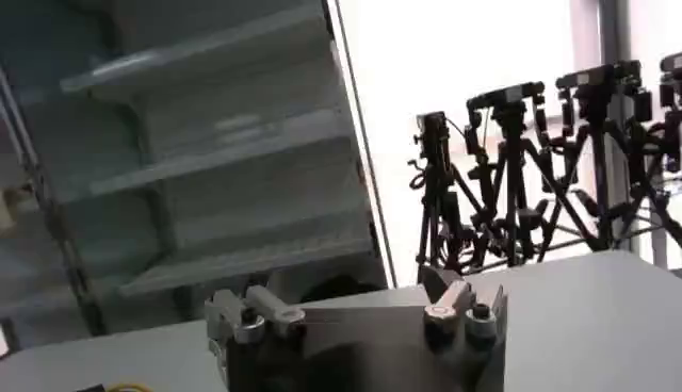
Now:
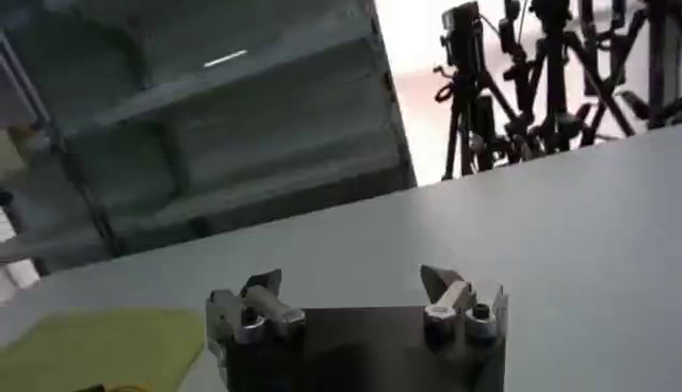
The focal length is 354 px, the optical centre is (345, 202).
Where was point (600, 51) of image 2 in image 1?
[554, 154]
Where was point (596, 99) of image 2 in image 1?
[553, 196]
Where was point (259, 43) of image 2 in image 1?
[253, 128]
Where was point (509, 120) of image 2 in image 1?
[475, 212]
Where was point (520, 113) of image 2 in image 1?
[484, 206]
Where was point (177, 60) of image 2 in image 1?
[176, 133]
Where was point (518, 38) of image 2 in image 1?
[482, 143]
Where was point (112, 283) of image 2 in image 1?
[85, 368]
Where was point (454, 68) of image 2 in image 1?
[426, 162]
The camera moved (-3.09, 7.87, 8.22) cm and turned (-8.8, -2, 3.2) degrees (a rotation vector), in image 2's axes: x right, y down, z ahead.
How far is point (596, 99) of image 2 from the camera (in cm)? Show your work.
Match in image 1: (553, 196)
Lens distortion: small
With the camera's turn undone = (553, 196) rotated by (8.8, 2, -3.2) degrees = (572, 128)
Shift in y = 128 - 99 = 29 px
Pixels from centre = 128 - 202 = -74 px
Depth = (focal length * move down - pixels from centre * move ahead) / shift = (354 * 7.87 - (-74) * 8.22) / 29 = (2785.98 - (-608.28)) / 29 = 3394.26 / 29 = 117.0 cm
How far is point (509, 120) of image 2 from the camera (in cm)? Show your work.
Match in image 1: (475, 212)
Lens distortion: small
With the camera's turn undone = (475, 212) rotated by (8.8, 2, -3.2) degrees = (489, 149)
Shift in y = 149 - 120 = 29 px
Pixels from centre = 149 - 202 = -53 px
Depth = (focal length * move down - pixels from centre * move ahead) / shift = (354 * 7.87 - (-53) * 8.22) / 29 = (2785.98 - (-435.66)) / 29 = 3221.64 / 29 = 111.1 cm
